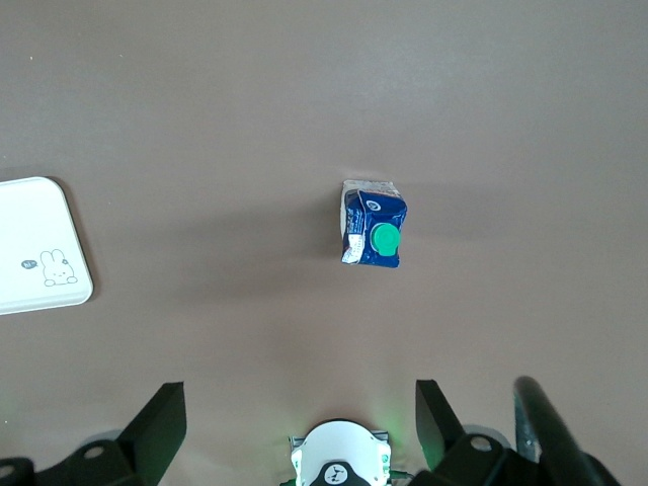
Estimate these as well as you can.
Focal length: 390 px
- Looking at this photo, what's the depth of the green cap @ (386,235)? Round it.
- approximately 17 in
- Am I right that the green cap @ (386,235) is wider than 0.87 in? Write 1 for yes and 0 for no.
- 1
